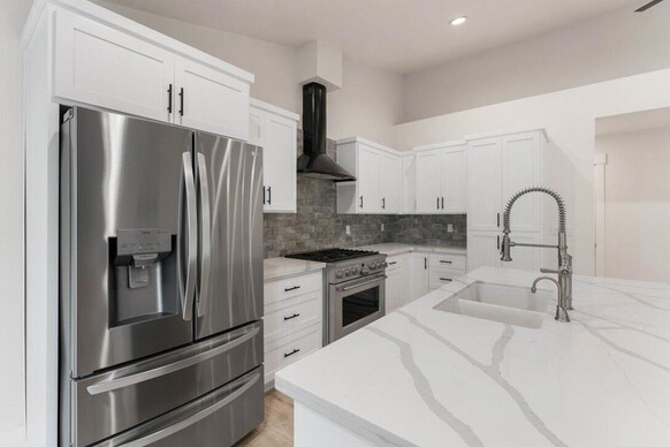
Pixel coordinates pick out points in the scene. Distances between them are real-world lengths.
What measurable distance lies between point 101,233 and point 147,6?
2.02 metres

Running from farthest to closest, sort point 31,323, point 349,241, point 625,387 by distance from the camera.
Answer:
1. point 349,241
2. point 31,323
3. point 625,387

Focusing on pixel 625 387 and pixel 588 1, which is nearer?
pixel 625 387

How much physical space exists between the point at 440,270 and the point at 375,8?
3.02m

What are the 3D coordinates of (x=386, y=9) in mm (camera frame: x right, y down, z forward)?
(495, -2053, 3016)

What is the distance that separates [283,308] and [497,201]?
2.71 metres

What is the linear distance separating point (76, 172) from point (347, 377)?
1.31 meters

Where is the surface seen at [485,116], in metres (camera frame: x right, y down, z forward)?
(2.02, -1.43, 4.21)

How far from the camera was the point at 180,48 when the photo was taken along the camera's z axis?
1806mm

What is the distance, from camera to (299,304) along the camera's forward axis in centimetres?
265

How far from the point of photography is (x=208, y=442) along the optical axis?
1.70 metres

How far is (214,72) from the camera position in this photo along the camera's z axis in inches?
78.8

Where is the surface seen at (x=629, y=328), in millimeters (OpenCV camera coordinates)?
(1056, 378, 1119)

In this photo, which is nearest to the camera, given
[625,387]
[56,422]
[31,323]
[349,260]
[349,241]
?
[625,387]

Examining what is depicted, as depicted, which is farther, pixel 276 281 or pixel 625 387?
pixel 276 281

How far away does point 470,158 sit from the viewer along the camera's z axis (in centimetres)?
383

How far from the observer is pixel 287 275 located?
2520mm

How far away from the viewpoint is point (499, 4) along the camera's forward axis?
3073 mm

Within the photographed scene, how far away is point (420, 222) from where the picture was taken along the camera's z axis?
489 centimetres

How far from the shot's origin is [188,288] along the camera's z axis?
5.13ft

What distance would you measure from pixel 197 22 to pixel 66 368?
107 inches

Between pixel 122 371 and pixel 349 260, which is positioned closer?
pixel 122 371

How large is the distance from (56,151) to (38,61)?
0.54m
